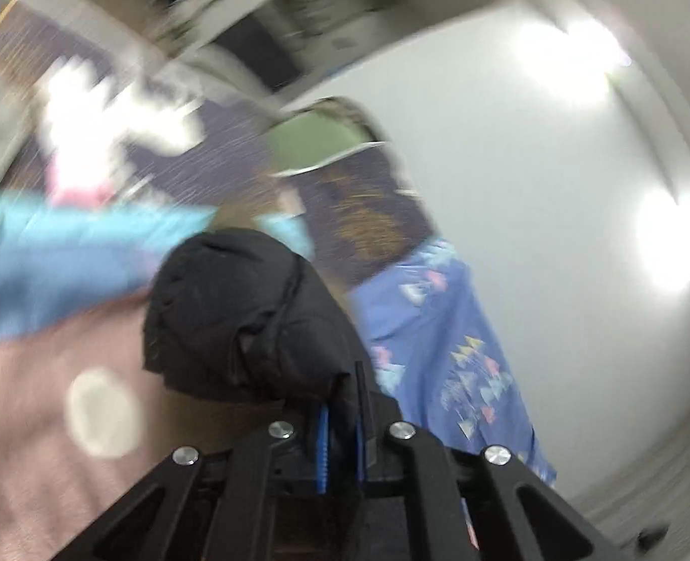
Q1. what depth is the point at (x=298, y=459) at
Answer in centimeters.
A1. It's 7.6 cm away.

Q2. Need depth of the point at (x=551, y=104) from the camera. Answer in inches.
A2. Estimated at 43.6 in.

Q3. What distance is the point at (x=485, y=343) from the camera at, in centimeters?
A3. Around 107.8 cm.

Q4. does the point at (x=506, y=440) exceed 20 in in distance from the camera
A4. yes

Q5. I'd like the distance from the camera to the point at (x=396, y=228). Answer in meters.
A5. About 1.098 m.

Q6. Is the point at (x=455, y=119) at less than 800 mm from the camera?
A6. no

